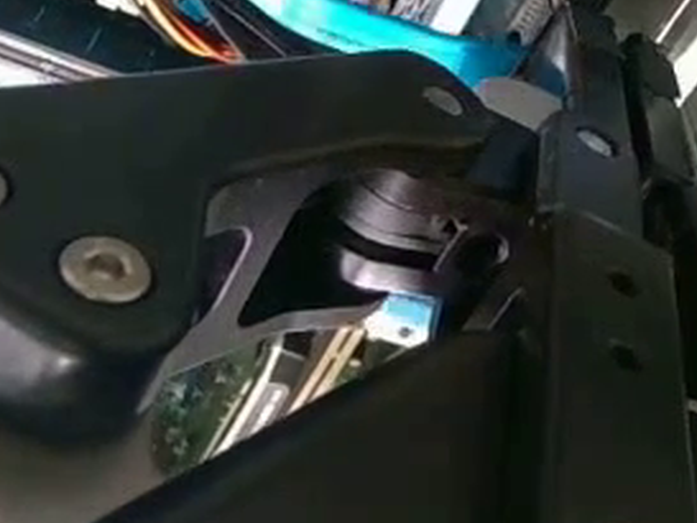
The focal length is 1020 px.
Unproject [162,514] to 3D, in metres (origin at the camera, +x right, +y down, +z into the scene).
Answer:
(-0.011, 0.015, 0.066)

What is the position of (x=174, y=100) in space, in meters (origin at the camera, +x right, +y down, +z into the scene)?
(-0.015, -0.015, 0.094)

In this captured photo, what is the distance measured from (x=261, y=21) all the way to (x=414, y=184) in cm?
17.1

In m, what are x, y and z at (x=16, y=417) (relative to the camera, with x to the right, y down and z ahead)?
(-0.022, 0.010, 0.074)

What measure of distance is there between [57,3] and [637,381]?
0.877 feet

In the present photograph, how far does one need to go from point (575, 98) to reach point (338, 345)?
286 millimetres

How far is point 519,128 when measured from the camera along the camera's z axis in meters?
0.12

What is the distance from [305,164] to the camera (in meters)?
0.10

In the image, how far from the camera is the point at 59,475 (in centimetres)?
7.4

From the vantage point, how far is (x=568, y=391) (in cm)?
7.5

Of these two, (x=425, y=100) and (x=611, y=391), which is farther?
(x=425, y=100)

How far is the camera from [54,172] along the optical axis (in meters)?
0.08

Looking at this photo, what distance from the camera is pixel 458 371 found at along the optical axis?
0.08m

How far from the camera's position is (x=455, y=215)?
10.8cm

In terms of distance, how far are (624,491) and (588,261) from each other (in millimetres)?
26

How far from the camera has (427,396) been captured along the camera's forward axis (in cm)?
8.0

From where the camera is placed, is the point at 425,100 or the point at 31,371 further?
the point at 425,100

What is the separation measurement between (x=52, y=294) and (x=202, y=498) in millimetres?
18

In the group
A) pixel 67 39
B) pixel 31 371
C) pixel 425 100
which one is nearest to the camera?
pixel 31 371

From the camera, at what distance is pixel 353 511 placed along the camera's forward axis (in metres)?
0.07

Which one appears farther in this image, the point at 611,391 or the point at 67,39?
the point at 67,39

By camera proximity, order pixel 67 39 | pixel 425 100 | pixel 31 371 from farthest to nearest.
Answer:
1. pixel 67 39
2. pixel 425 100
3. pixel 31 371
